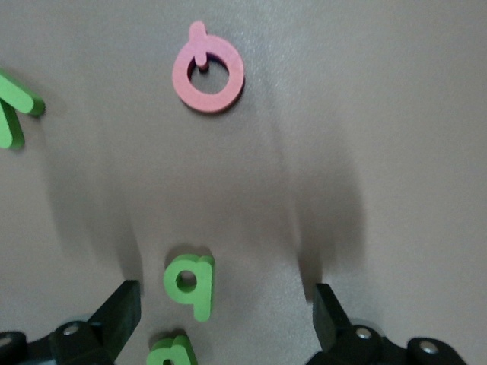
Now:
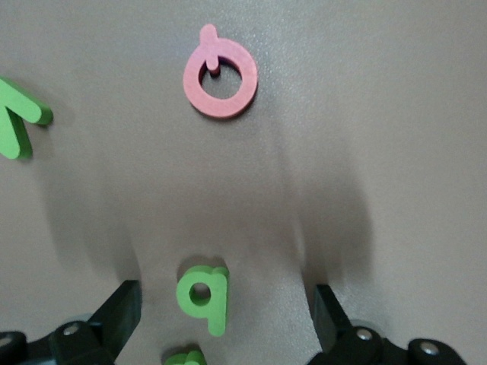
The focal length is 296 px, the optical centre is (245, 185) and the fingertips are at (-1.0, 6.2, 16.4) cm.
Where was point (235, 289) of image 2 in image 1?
[221, 277]
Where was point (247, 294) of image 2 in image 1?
[232, 282]
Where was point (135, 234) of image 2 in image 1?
[125, 223]
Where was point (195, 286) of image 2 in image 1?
[181, 273]
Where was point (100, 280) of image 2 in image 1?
[98, 269]
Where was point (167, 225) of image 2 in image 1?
[155, 215]
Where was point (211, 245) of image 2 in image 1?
[198, 234]
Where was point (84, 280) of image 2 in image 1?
[85, 270]
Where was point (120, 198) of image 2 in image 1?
[110, 188]
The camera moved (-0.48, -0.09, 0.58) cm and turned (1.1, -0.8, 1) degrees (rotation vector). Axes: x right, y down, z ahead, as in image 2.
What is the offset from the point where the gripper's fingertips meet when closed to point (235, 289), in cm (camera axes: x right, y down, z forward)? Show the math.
In image 1: (221, 277)
Lens distortion: small
With the camera's turn undone = (221, 277) rotated by (-1.1, 0.8, -1) degrees = (227, 284)
Disparity in x = 227 − 235 = -8 px, too small to triangulate
Depth ≈ 14.8 cm
Right of the camera = (x − centre x) × depth ÷ focal length = (235 − 245) × 14.8 ÷ 296 = -0.5 cm
Down from the camera = (y − centre y) × depth ÷ focal length = (289 − 185) × 14.8 ÷ 296 = 5.2 cm
From the fingertips = (right, down, depth) − fingertips = (-0.5, 5.2, 14.8) − (-1.0, 6.2, 16.4) = (0.5, -1.0, -1.6) cm
If I closed now, would that point be between the fingertips? maybe
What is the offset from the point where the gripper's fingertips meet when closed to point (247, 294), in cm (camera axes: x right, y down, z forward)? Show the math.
In image 1: (232, 282)
Lens distortion: small
With the camera's turn undone = (232, 282) rotated by (-1.1, 0.8, -1) degrees = (238, 288)
Disparity in x = 238 − 247 = -9 px, too small to triangulate
Depth ≈ 14.8 cm
Right of the camera = (x − centre x) × depth ÷ focal length = (247 − 245) × 14.8 ÷ 296 = 0.1 cm
Down from the camera = (y − centre y) × depth ÷ focal length = (294 − 185) × 14.8 ÷ 296 = 5.5 cm
From the fingertips = (right, down, depth) − fingertips = (0.1, 5.5, 14.8) − (-1.0, 6.2, 16.4) = (1.1, -0.7, -1.6) cm
If I closed now, would that point be between the fingertips? yes
